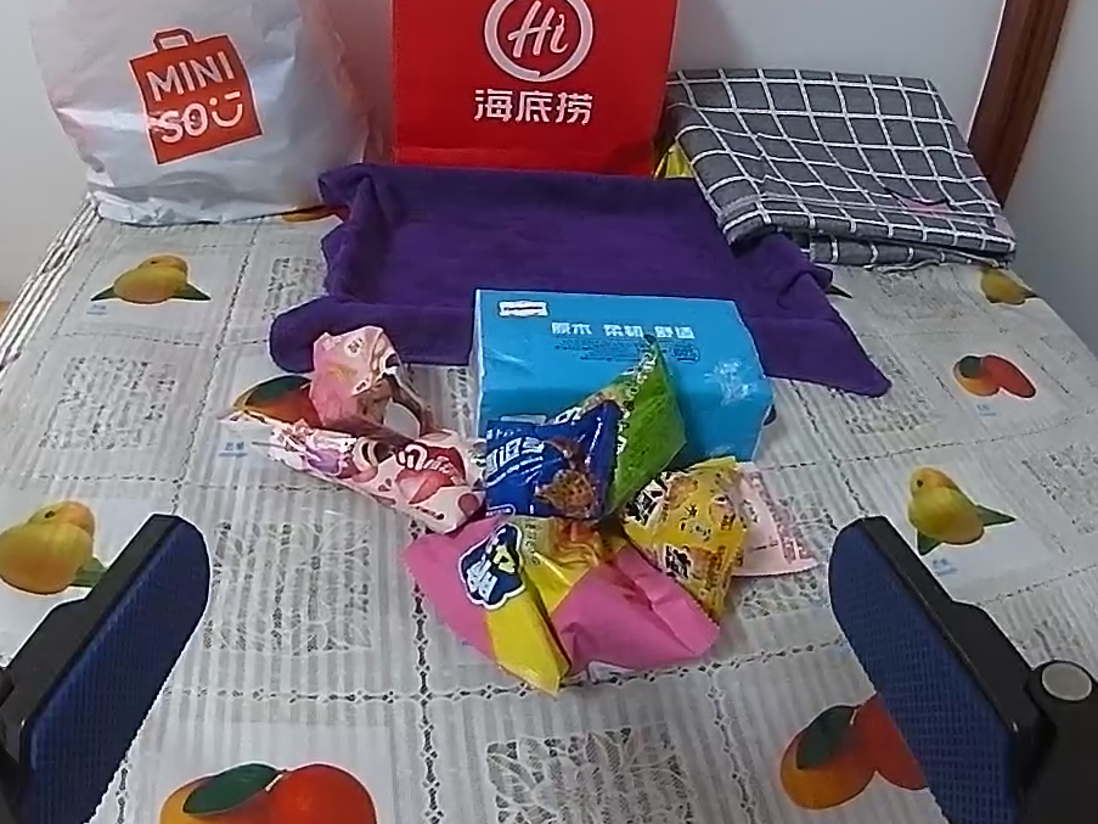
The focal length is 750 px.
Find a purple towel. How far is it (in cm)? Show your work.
Position in the image: (521, 256)
Edges: (324, 267), (825, 289)
Span in the image = √((825 - 324)² + (289 - 267)²) = 501 px
Physical span ≈ 35.0 cm
Depth = focal length × physical span / span in the image = 750 × 35.0 / 501 = 52.4 cm
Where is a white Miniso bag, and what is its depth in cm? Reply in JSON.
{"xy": [168, 34], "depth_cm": 47.9}
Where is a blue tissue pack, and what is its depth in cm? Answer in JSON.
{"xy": [606, 364], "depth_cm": 37.9}
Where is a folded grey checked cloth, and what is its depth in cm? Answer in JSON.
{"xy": [839, 169], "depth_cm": 64.8}
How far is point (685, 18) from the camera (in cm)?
68.1
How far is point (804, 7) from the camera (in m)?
0.684
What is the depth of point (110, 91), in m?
0.505
